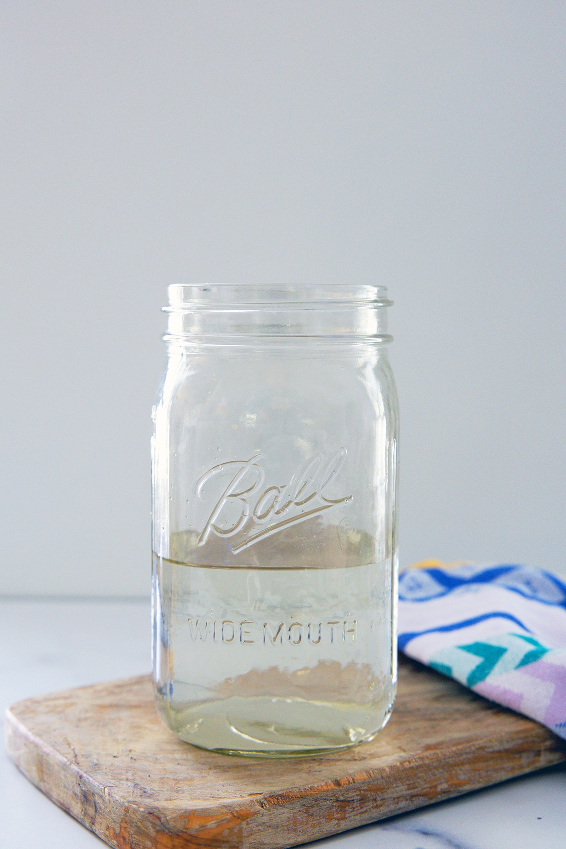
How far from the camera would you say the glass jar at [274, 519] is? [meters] 0.509 metres.
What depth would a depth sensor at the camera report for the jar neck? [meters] 0.511 metres.
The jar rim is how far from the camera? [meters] 0.510 metres.
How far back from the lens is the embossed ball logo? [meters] 0.510 metres.
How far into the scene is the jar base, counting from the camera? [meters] 0.506 metres.
